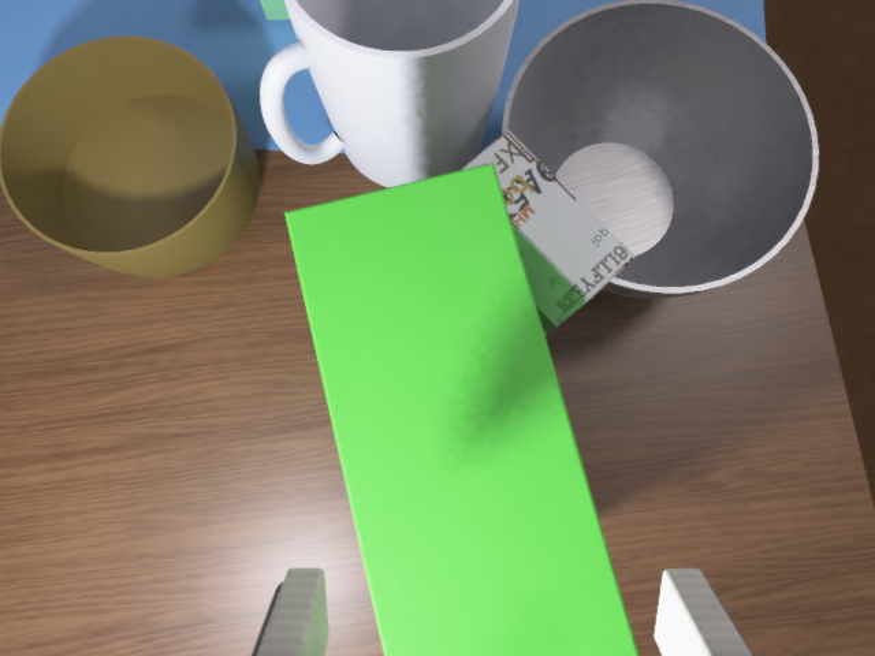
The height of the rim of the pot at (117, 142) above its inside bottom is 4.7 cm.
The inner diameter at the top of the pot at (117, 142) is 11.6 cm.
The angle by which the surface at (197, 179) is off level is 0 degrees.
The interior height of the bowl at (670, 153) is 7.1 cm.
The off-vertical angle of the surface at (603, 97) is 36 degrees.
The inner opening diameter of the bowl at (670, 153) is 14.1 cm.
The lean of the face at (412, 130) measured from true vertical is 2 degrees.
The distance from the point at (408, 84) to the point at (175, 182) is 17.9 cm.
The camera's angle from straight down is 10 degrees.
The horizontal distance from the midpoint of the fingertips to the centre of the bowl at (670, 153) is 19.0 cm.
